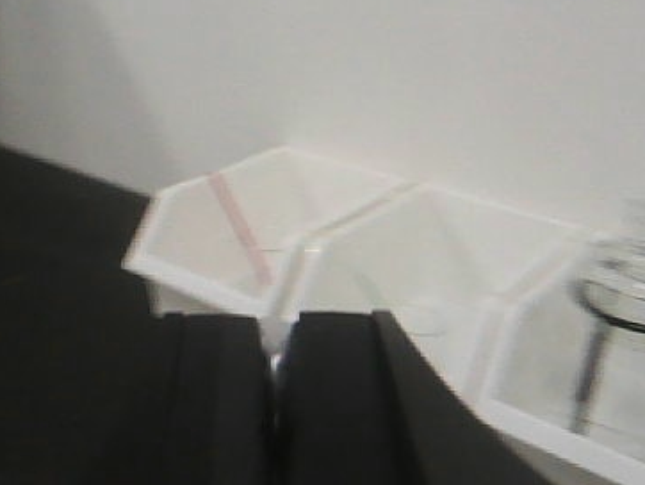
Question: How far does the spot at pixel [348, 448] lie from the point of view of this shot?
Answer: The camera is 9.4 centimetres from the spot at pixel [348, 448].

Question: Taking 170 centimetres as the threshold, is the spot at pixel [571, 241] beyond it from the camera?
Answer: no

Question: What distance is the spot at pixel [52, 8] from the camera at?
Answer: Around 105.1 centimetres.

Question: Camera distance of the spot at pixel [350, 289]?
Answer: About 72.5 centimetres from the camera.

